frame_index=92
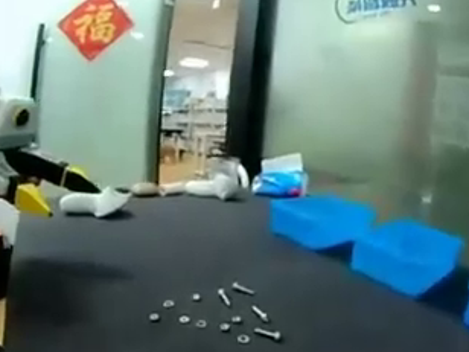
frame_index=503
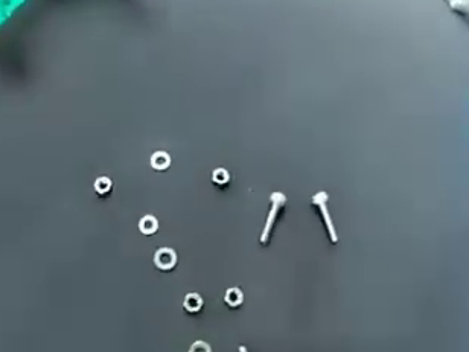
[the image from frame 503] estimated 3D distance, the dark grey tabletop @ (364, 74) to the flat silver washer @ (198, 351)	0.207 m
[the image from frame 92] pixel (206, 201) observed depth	0.729 m
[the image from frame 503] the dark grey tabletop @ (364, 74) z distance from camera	0.214 m
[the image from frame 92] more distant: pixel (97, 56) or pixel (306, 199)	Pixel (97, 56)
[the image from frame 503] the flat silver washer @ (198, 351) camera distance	0.120 m
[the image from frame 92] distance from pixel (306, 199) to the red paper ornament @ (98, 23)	1.618 m
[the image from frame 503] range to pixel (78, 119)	0.157 m
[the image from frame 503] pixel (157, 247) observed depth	0.137 m
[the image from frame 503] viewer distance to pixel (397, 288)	0.147 m
